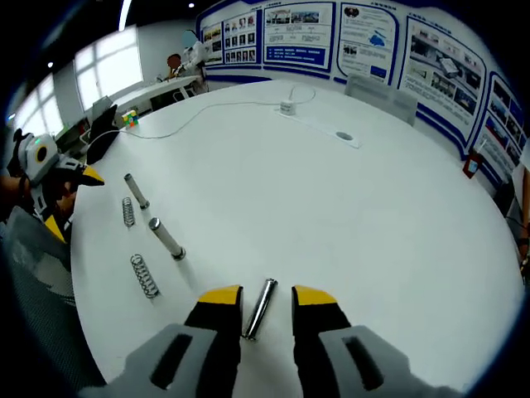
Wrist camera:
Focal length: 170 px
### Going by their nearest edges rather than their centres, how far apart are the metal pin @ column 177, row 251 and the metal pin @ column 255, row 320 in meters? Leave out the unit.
0.09

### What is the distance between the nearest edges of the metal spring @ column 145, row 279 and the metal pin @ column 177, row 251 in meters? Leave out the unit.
0.03

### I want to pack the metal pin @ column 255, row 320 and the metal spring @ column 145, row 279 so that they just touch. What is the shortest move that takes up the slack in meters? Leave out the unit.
0.09

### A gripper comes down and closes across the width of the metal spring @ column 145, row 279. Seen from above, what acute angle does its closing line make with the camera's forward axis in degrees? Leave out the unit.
44

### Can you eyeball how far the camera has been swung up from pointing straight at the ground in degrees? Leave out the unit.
43

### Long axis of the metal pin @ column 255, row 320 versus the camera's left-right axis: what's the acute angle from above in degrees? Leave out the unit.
70

